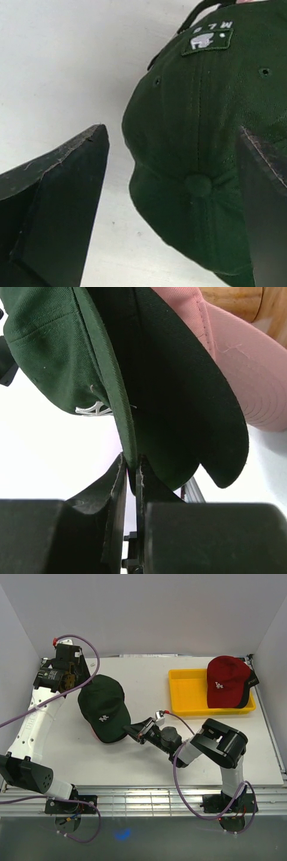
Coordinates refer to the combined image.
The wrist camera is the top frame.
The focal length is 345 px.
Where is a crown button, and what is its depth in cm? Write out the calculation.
Location: (198, 184)
Opposite edges: (185, 186), (211, 186)
Apparent size = 211 − 185 = 26 px
Physical size ≈ 1.3 cm
Depth = focal length × physical size ÷ apparent size = 345 × 1.3 ÷ 26 = 17.2 cm
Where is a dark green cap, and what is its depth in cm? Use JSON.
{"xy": [276, 101], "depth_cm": 17.3}
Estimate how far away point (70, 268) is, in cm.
10.3
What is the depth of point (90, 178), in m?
0.12
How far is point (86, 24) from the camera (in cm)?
41.0
